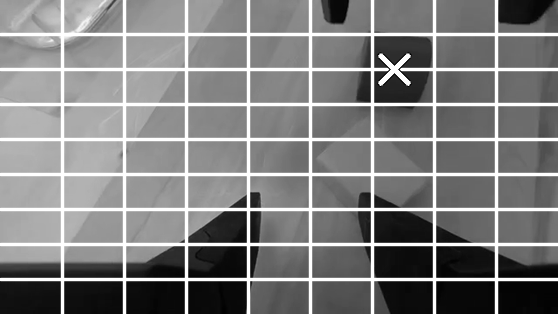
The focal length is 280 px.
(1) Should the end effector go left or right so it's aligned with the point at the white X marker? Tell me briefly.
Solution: Right, judging by the image.
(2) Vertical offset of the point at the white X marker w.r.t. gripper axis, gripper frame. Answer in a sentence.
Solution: That's 5.0 cm up, gripper frame.
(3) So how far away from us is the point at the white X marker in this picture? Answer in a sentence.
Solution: I'd estimate 13.1 cm.
